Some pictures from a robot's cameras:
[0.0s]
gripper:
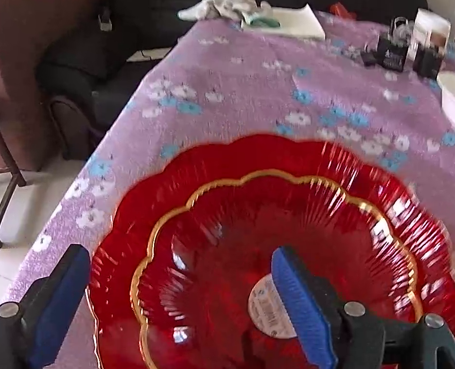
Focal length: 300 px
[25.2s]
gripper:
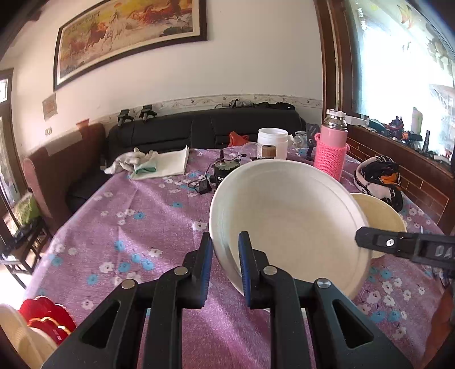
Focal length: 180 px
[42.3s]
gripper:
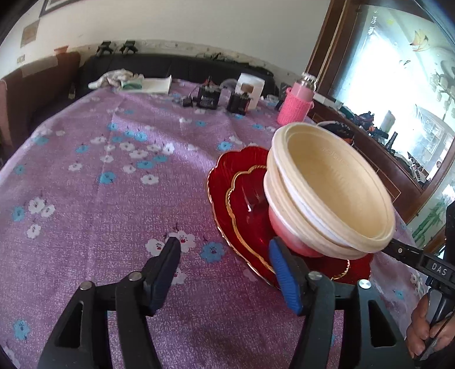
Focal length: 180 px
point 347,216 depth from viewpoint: 16.4 cm
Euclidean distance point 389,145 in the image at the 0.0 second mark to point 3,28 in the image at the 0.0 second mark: 124.4 cm
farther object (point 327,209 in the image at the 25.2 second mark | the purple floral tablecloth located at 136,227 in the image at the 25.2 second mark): The purple floral tablecloth located at 136,227 in the image at the 25.2 second mark
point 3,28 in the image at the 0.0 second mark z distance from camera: 77.3 cm
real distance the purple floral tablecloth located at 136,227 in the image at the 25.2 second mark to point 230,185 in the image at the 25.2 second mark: 22.9 cm
